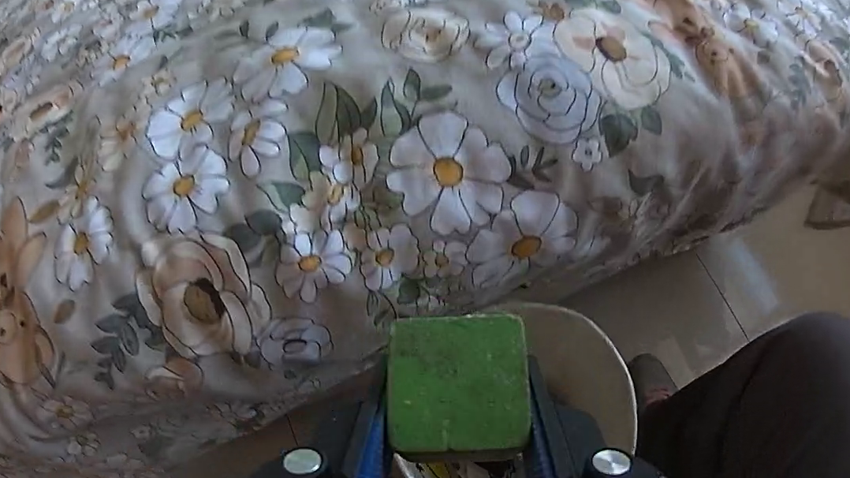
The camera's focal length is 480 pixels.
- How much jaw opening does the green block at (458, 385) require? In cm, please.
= 2.9
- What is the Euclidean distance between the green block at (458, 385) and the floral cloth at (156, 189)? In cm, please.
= 27.6
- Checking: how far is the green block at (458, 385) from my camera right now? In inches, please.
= 3.8
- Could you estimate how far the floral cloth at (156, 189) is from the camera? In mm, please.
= 272
